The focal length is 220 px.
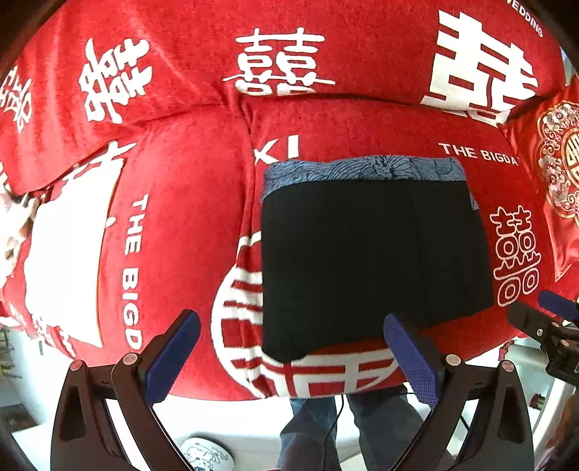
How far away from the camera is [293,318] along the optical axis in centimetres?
20.4

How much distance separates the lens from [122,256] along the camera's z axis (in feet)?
0.938

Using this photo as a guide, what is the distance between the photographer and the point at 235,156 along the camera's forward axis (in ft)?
1.160

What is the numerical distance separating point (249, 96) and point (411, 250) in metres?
0.362

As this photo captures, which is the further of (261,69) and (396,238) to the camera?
(261,69)

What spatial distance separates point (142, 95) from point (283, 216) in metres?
0.366

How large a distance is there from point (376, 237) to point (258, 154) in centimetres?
25.2

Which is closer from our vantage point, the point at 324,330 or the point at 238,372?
the point at 324,330

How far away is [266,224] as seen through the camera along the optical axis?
230 mm

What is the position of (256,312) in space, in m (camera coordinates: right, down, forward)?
(-0.045, 0.088, 0.279)

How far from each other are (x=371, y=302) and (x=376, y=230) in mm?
70

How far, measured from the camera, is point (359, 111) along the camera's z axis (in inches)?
13.41

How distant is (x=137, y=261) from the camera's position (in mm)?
285

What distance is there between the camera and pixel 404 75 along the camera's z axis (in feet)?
0.890

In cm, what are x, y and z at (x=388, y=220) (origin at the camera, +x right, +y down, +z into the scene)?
(9.8, -2.5, 20.8)

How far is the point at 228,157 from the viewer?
1.147ft
